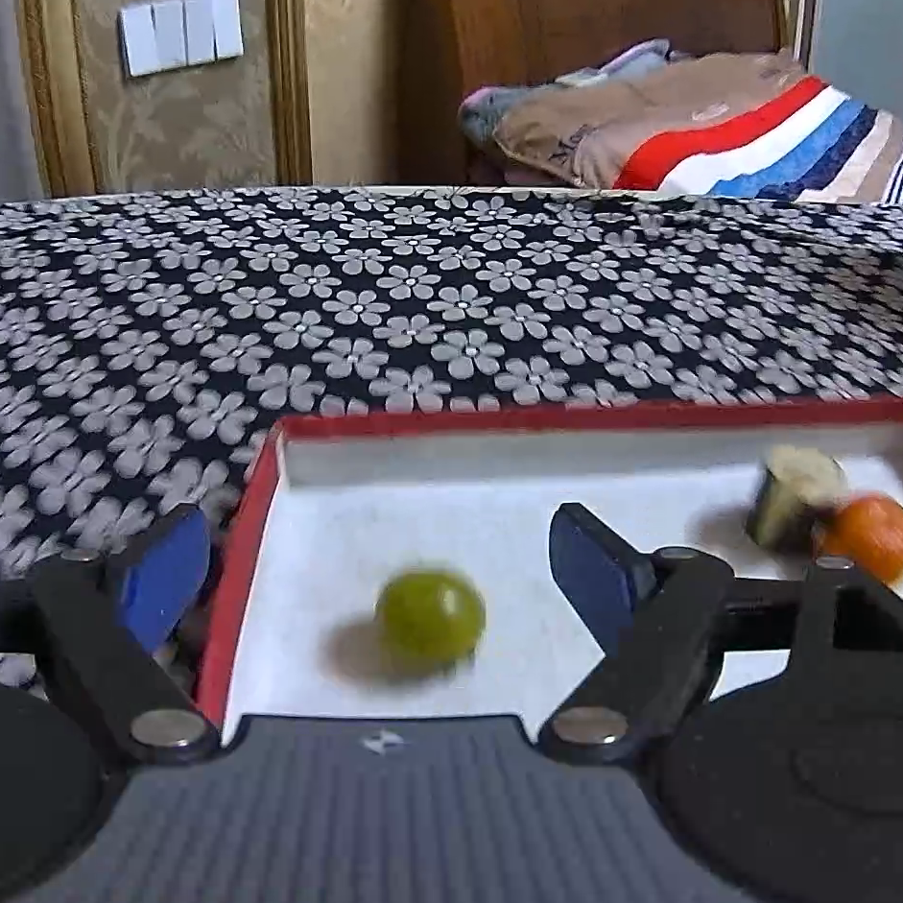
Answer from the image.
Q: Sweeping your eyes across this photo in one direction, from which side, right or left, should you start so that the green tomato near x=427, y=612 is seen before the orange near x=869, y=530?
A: Left.
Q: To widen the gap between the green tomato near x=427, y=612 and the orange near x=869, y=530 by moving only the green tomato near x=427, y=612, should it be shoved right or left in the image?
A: Left.
